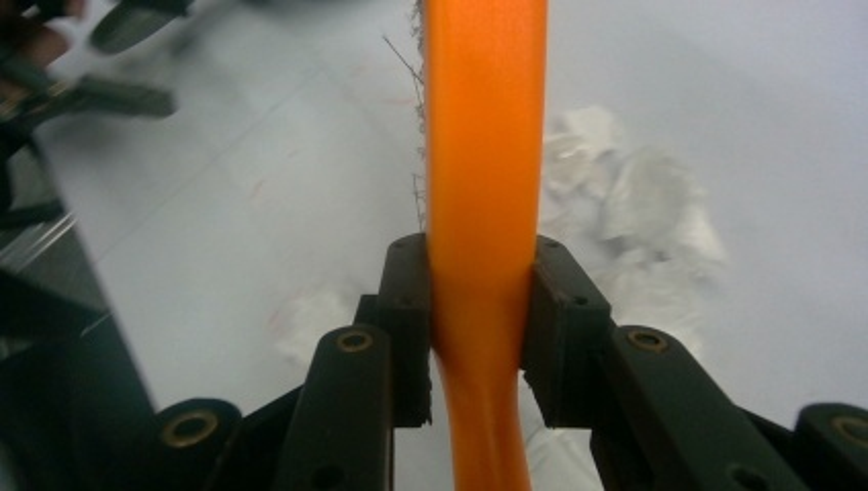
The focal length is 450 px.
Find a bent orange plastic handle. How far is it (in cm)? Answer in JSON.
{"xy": [484, 33], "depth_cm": 7.8}
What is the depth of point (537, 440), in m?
0.196
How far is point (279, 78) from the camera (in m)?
0.289
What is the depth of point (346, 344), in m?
0.073
